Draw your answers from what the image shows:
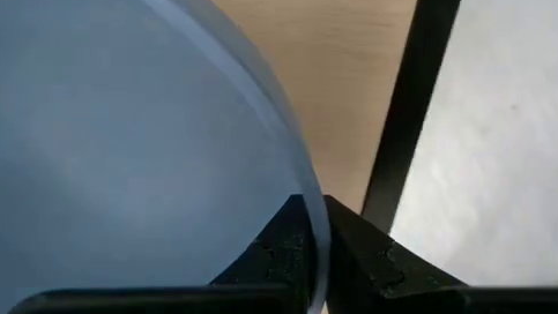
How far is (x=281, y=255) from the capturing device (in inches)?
2.73

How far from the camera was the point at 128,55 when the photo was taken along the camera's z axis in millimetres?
104

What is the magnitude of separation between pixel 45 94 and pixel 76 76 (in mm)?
14

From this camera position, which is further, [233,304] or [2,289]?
[2,289]

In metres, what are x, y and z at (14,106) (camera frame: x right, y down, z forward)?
(-0.086, -0.016, 0.120)

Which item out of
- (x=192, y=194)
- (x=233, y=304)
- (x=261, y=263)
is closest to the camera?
(x=233, y=304)

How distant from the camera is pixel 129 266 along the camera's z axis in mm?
140

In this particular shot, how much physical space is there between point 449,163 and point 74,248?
0.886 feet

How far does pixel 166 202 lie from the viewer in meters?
0.13

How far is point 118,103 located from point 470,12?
0.823 feet

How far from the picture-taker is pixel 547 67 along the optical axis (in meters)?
0.27

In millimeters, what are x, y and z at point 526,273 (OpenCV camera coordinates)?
(216, 101, 326)

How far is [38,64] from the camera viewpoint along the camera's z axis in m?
0.11

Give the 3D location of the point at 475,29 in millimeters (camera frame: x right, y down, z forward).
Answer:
(141, -92, 265)

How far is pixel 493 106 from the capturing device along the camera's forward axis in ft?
0.93

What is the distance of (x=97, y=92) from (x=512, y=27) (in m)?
0.28

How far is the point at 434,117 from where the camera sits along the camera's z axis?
0.29 metres

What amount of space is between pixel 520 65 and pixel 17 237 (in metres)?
0.32

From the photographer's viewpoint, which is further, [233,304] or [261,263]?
[261,263]

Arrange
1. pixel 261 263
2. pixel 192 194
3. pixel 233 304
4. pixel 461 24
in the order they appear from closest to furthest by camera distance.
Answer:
pixel 233 304, pixel 261 263, pixel 192 194, pixel 461 24

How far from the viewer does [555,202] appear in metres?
0.30

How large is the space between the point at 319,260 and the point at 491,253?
0.30m

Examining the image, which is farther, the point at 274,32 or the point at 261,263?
the point at 274,32
